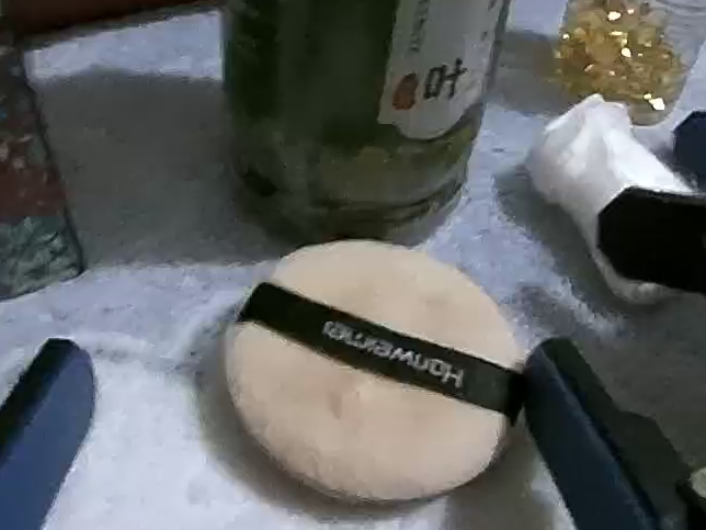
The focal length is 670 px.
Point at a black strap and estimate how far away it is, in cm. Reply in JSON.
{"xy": [332, 331], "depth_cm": 11.5}
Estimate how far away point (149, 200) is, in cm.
14.9
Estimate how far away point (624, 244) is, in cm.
12.0
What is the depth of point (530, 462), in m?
0.111
